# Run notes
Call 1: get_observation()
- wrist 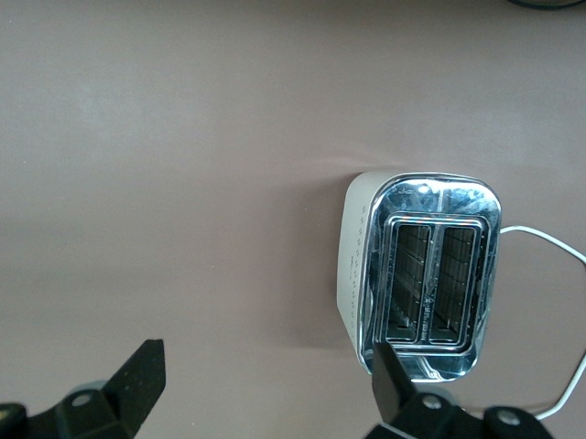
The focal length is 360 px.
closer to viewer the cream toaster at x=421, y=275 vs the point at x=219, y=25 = The cream toaster at x=421, y=275.
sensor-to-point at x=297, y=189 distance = 21.9 in.
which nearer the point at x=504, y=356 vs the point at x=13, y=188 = The point at x=13, y=188.
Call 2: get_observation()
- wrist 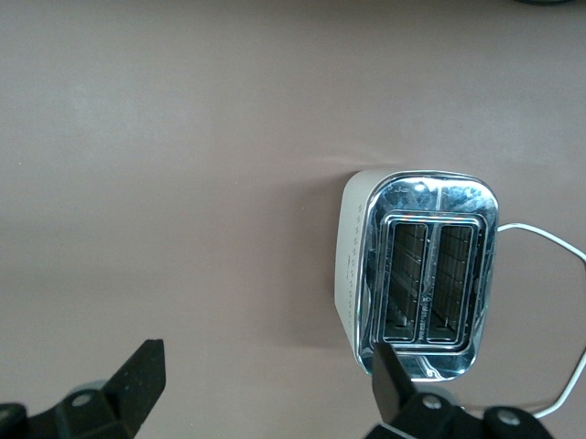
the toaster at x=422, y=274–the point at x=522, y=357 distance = 14.8 in.
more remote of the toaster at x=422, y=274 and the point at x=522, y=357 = The point at x=522, y=357.
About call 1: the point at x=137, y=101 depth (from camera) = 20.6 in.
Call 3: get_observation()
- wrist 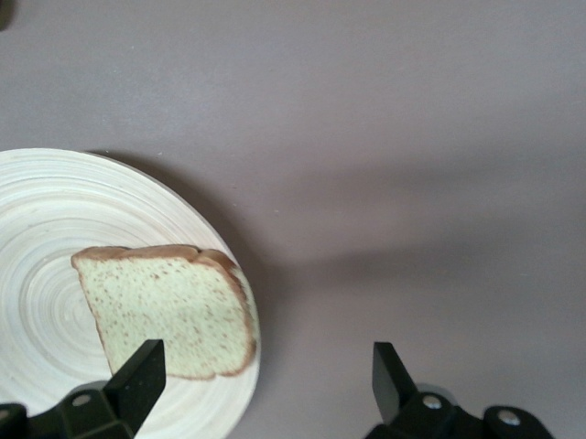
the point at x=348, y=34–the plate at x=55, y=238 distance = 10.8 in.
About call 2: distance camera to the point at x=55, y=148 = 20.7 in.
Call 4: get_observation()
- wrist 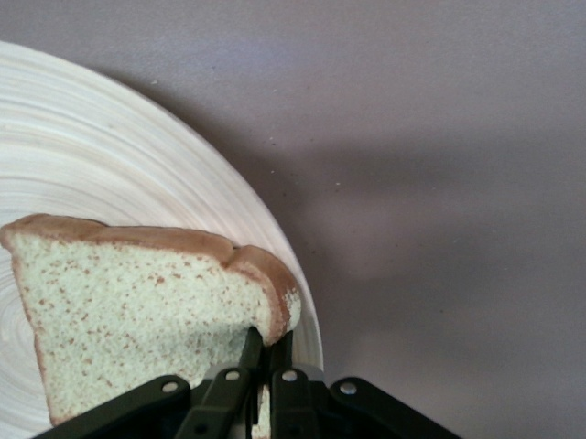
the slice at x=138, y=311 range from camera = 5.9 in.
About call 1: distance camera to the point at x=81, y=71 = 20.2 in.
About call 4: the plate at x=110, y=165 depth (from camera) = 5.9 in.
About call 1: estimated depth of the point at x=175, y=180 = 21.5 in.
